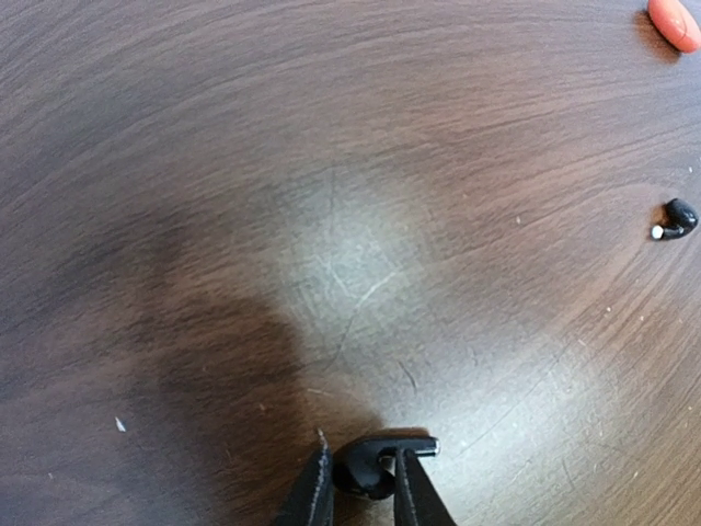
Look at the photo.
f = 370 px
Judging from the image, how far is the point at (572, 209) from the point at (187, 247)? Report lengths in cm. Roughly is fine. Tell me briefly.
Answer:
~13 cm
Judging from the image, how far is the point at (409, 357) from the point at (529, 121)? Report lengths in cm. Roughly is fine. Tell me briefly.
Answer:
~10 cm
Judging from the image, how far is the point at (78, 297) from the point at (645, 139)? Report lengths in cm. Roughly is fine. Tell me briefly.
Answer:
~24 cm
